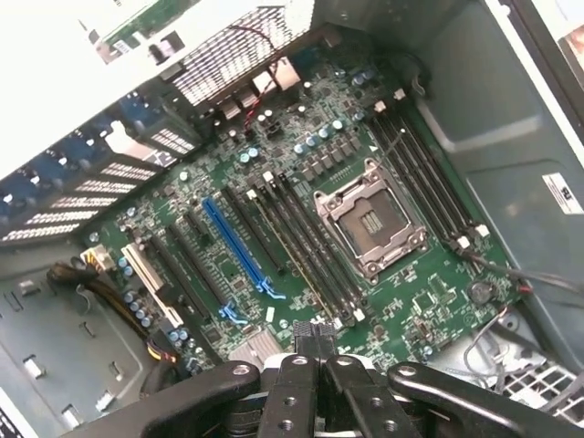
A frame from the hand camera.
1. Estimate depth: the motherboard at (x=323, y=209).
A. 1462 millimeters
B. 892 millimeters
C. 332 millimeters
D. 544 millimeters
C
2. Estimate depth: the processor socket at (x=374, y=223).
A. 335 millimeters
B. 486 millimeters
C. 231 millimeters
A
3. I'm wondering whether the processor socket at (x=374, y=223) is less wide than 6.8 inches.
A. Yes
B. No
A
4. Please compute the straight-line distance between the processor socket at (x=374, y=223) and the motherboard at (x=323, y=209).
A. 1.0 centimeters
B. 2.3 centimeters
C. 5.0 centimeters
C
